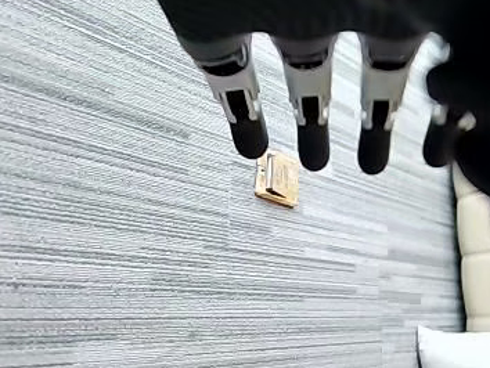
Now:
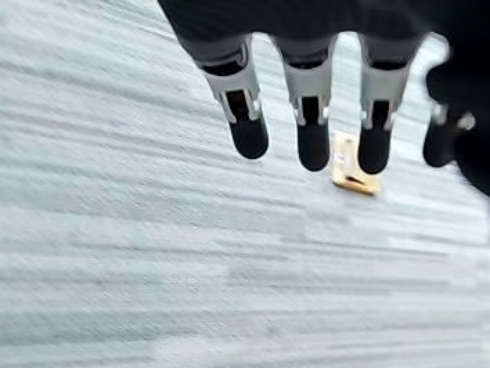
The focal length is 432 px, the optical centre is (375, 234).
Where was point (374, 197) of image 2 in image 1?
[292, 209]
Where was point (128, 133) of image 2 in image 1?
[48, 132]
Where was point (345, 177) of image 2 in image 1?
[266, 189]
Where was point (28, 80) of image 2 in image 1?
out of view
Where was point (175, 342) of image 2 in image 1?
[93, 347]
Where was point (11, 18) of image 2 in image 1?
out of view
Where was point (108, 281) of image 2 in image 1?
[24, 284]
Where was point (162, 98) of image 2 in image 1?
[86, 99]
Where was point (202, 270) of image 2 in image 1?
[124, 274]
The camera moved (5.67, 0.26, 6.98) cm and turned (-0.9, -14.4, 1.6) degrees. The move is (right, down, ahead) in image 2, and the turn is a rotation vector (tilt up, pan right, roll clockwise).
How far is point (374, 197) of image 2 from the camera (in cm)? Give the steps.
Same point in image 1: (292, 209)
Lens distortion: small
Corrected for the turn = (292, 209) rotated by (0.9, 14.4, -1.6) degrees = (401, 203)
Shift in x = 401 - 374 = 27 px
Pixels from centre = 401 - 375 = 26 px
Depth = (focal length * move right - pixels from centre * move ahead) / shift = (432 * 5.67 - 26 * 6.98) / 27 = (2449.44 - 181.48) / 27 = 2267.96 / 27 = 84.0 cm
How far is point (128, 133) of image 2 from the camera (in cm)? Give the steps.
Same point in image 1: (48, 132)
Lens distortion: small
Corrected for the turn = (48, 132) rotated by (0.9, 14.4, -1.6) degrees = (191, 146)
Shift in x = 191 - 128 = 63 px
Pixels from centre = 191 - 375 = -184 px
Depth = (focal length * move right - pixels from centre * move ahead) / shift = (432 * 5.67 - (-184) * 6.98) / 63 = (2449.44 - (-1284.32)) / 63 = 3733.76 / 63 = 59.3 cm
